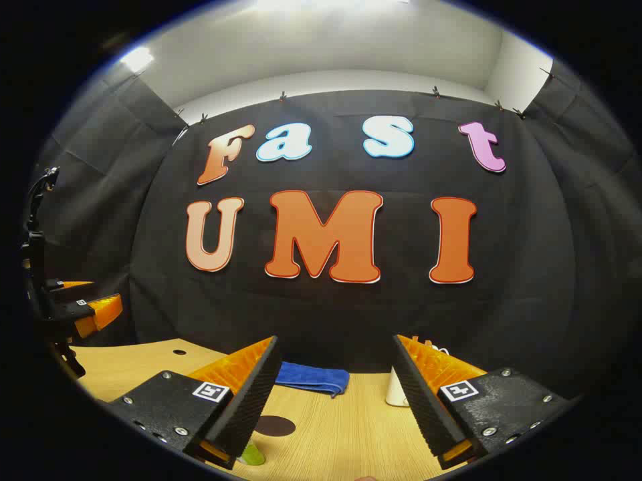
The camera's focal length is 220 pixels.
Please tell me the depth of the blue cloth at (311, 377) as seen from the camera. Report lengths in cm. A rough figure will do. I'd estimate 51 cm.
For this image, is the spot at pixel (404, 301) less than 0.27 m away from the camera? no
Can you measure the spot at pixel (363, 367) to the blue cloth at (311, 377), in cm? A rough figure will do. The distance is about 18 cm.
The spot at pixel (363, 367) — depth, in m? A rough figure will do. Estimated at 0.58 m.
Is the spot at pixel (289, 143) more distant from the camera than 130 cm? no
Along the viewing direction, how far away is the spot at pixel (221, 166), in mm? About 836 mm from the camera.
